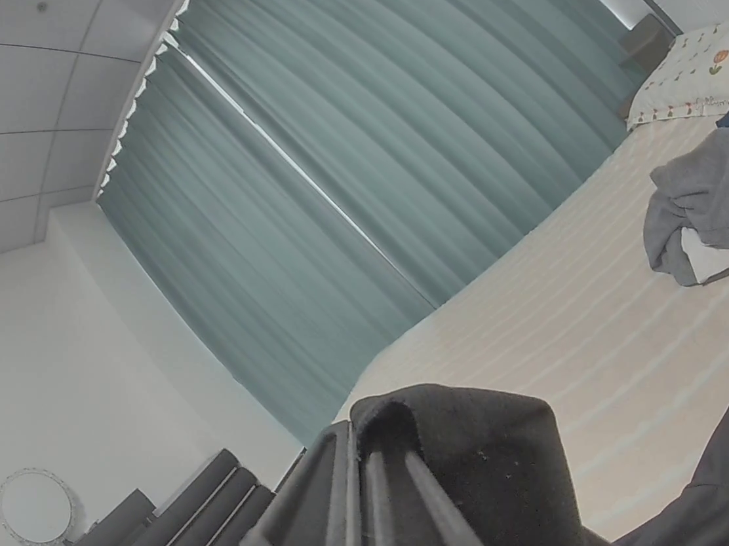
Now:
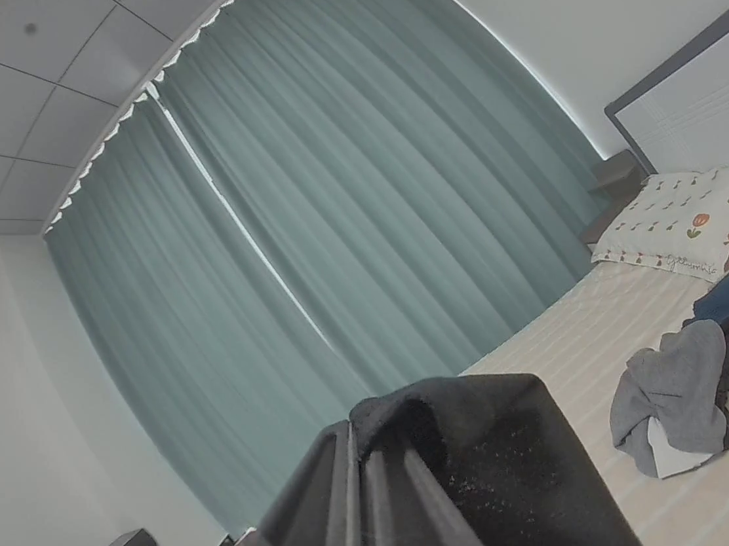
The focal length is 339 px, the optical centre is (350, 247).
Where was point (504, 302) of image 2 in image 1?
[542, 183]
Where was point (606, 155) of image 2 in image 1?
[630, 24]
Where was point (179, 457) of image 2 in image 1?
[251, 380]
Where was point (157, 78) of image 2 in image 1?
[173, 27]
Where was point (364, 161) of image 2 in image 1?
[386, 62]
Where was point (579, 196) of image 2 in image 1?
[610, 70]
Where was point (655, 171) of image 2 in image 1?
[680, 31]
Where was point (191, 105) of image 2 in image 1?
[210, 44]
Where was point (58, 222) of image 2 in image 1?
[107, 184]
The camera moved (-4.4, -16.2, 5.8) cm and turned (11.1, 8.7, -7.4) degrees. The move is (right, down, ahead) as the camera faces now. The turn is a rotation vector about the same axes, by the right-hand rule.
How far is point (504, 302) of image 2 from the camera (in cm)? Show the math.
Match in image 1: (542, 183)
Lens distortion: too large to triangulate
Depth by eye: about 155.1 cm
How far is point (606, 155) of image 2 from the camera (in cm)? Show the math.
Match in image 1: (630, 24)
Lens distortion: too large to triangulate
Depth by eye: about 138.2 cm
